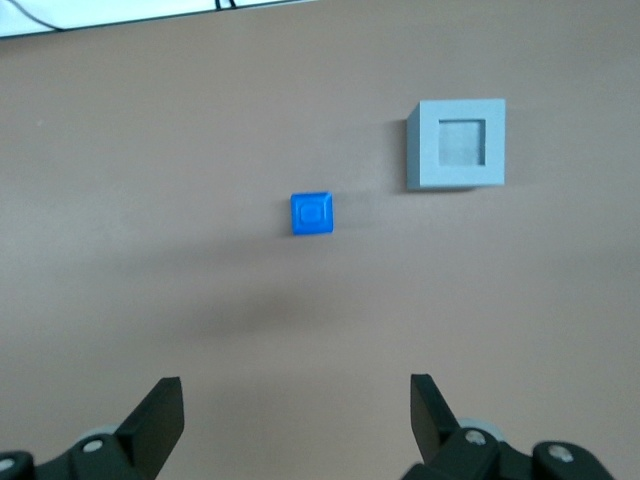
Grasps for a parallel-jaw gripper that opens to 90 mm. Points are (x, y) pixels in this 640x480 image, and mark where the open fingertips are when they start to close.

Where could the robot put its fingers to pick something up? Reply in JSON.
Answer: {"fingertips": [[284, 214], [341, 212]]}

